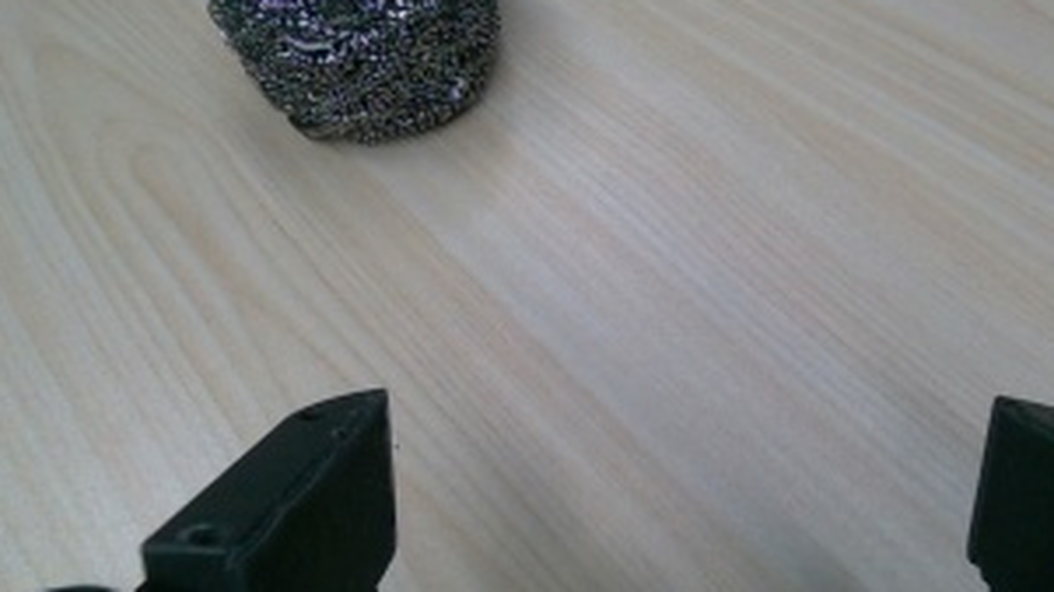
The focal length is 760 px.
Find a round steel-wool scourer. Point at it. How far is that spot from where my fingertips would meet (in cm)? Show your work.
Where the fingertips would meet: pixel (668, 418), depth ≈ 11.2 cm
Round steel-wool scourer: pixel (365, 33), depth ≈ 14.7 cm
Forward = object depth − fingertip depth = 14.7 − 11.2 = 3.5 cm
Right of the fingertips ≈ -5.6 cm
Down from the fingertips ≈ -7.3 cm
Distance = √(forward² + right² + down²) = √(3.5² + (-5.6)² + (-7.3)²) = 9.8 cm
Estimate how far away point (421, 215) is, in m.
0.164
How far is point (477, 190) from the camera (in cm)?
16.6
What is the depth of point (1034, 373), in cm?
13.9
